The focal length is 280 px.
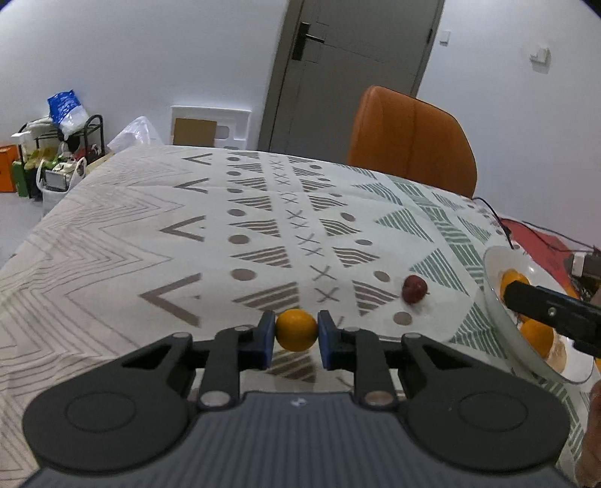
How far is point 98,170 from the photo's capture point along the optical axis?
0.979 feet

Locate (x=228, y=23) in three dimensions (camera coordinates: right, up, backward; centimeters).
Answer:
(-37.0, 122.1, -109.3)

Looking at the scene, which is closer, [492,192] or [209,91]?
[492,192]

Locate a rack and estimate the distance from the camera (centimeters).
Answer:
(101,133), 128.7 centimeters

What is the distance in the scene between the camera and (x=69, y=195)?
24.5 centimetres

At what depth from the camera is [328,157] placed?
169.5cm

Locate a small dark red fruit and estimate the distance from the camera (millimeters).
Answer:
(414, 288), 228 millimeters

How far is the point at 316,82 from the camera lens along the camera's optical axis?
1.39 metres

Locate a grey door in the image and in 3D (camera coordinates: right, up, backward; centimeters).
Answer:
(353, 67), at (32.1, 106.1, -134.7)

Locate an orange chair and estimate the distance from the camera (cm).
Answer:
[411,140], 72.7 cm

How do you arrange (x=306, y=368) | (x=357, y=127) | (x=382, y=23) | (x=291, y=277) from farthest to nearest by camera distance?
(x=382, y=23) → (x=357, y=127) → (x=291, y=277) → (x=306, y=368)

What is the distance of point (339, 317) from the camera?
0.679 feet

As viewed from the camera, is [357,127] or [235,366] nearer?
[235,366]

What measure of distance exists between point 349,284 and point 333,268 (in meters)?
0.02

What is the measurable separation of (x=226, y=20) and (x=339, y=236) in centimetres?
151.6

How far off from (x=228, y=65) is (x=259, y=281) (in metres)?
1.52

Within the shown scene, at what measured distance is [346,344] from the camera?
10.1 centimetres

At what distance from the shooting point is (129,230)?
22.4 centimetres

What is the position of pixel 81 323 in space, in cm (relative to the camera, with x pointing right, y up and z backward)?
(-14.7, -4.9, -14.3)

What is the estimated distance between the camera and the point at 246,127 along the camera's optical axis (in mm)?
1493

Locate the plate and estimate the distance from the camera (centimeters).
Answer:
(492, 300), 21.5 centimeters

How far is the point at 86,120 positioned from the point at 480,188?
213.3cm
